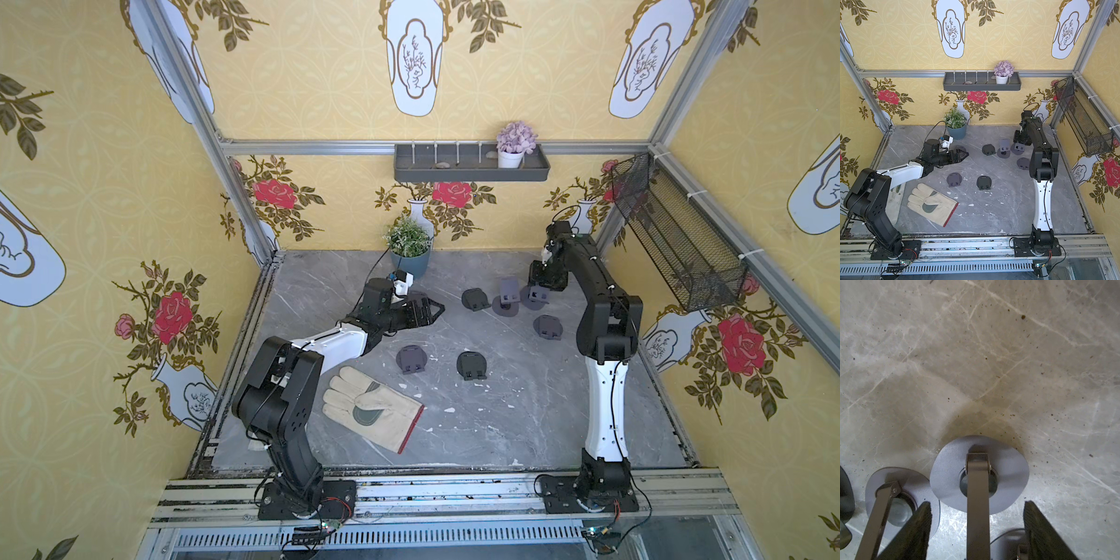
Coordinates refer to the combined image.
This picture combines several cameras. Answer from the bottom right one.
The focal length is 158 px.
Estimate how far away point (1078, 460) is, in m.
0.139
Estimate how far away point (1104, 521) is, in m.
0.145
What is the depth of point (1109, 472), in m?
0.137
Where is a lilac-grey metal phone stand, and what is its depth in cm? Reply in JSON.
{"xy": [978, 473], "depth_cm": 11.3}
